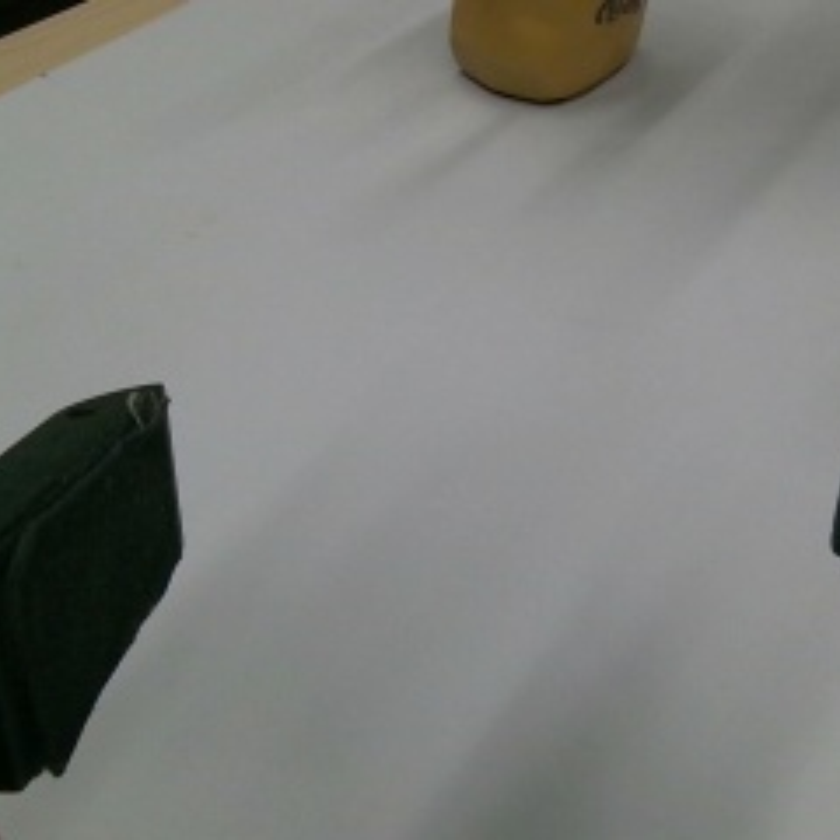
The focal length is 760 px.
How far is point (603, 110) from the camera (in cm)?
30.4
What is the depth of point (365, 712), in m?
0.158
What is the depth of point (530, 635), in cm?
16.8
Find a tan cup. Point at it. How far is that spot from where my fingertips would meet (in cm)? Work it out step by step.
Where the fingertips would meet: at (520, 471), depth ≈ 11.4 cm
Tan cup: at (540, 47), depth ≈ 28.5 cm
Ahead = object depth - fingertip depth = 28.5 - 11.4 = 17.1 cm
Right of the fingertips ≈ 2.3 cm
Down from the fingertips ≈ -14.8 cm
Straight-line distance = √(ahead² + right² + down²) = √(17.1² + 2.3² + (-14.8)²) = 22.7 cm
